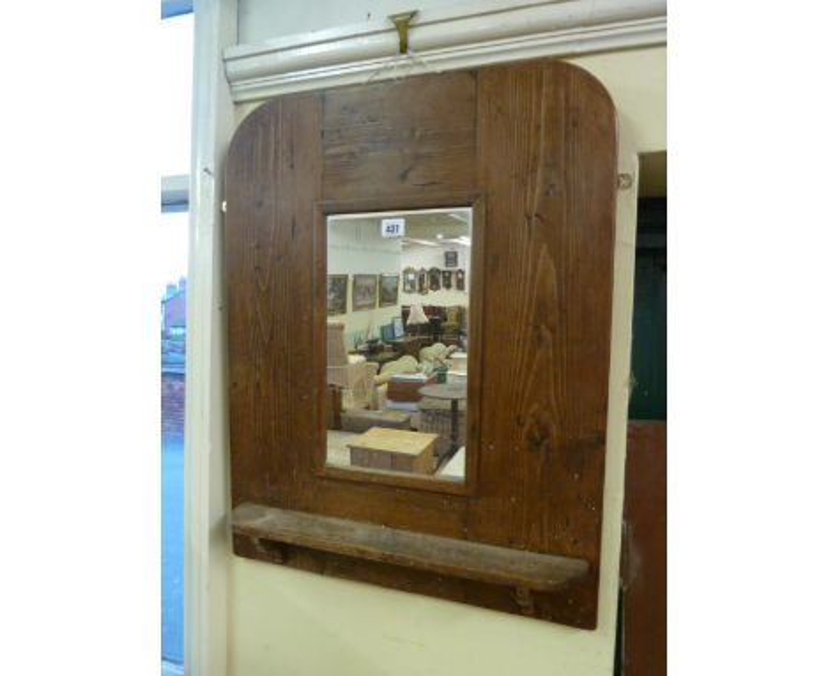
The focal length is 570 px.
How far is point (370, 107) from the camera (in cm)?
87.5
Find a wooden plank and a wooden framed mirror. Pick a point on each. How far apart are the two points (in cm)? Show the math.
Wooden plank: at (409, 549), depth ≈ 84.5 cm
Wooden framed mirror: at (506, 326), depth ≈ 81.9 cm
Offset across the image ≈ 35.7 cm
Depth offset = 84.5 - 81.9 = 2.6 cm
Total distance = √(offset across the image² + depth offset²) = √(35.7² + 2.6²) = 35.8 cm
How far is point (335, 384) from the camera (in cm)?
93.6
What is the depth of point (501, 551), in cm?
82.7
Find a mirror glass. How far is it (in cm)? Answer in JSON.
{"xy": [400, 342], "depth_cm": 92.1}
